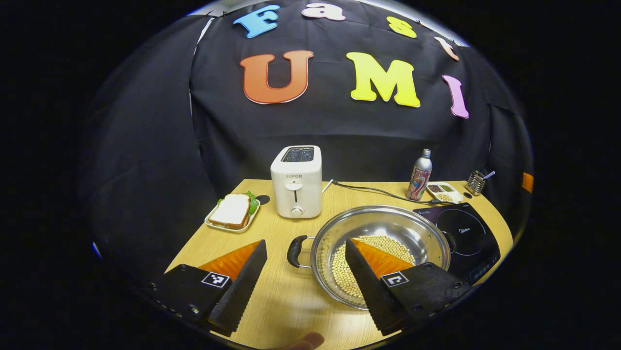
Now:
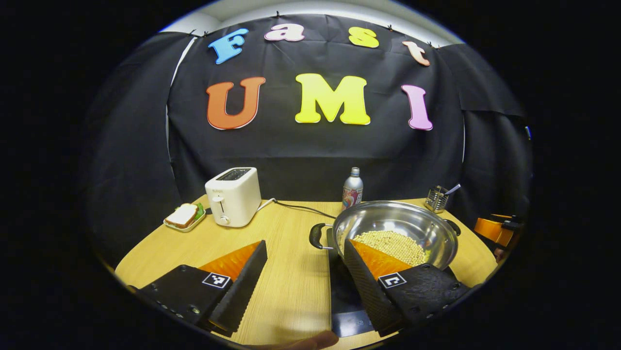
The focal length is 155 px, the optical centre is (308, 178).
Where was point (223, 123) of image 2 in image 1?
[266, 97]
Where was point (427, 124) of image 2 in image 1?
[465, 113]
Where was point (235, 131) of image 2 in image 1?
[282, 106]
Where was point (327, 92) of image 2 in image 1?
[379, 72]
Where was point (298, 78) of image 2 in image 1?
[348, 55]
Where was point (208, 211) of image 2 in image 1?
[262, 200]
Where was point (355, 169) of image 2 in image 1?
[426, 150]
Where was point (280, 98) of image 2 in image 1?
[331, 74]
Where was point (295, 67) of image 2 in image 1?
[344, 45]
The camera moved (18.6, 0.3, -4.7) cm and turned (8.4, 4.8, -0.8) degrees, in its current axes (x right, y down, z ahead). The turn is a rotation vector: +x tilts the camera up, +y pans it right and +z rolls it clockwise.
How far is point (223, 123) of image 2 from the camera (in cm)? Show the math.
Match in image 1: (266, 97)
Lens distortion: too large to triangulate
Estimated depth: about 60.0 cm
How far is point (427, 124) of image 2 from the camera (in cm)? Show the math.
Match in image 1: (465, 113)
Lens distortion: too large to triangulate
Estimated depth: about 60.8 cm
